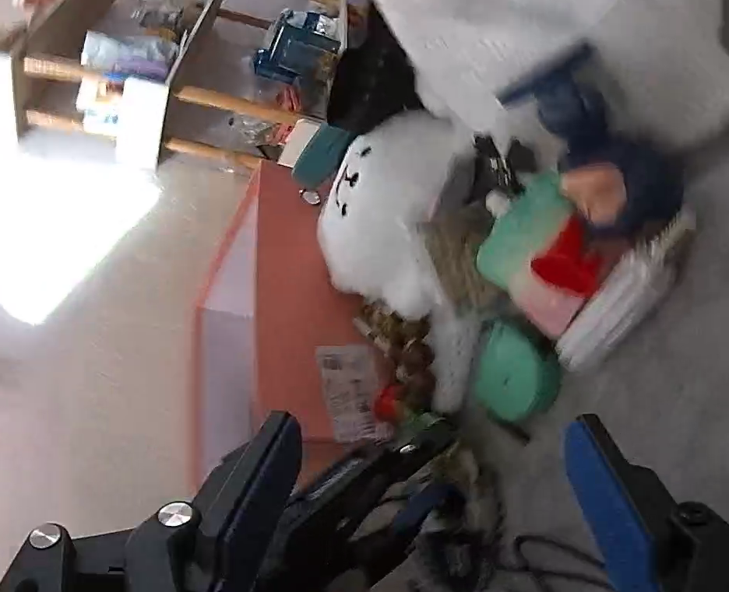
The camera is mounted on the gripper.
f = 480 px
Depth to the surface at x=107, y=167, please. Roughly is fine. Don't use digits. Twenty-nine inches.
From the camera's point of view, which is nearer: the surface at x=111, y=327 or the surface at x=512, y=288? The surface at x=512, y=288.
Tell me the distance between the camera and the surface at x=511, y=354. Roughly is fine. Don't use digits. Eleven inches.
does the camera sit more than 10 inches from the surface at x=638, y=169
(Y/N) N.
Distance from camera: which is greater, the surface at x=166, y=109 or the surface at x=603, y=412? The surface at x=166, y=109.
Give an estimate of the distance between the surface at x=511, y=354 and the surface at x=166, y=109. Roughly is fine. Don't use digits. Twenty-six inches.
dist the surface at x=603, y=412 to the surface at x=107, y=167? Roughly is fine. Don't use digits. Thirty-three inches.
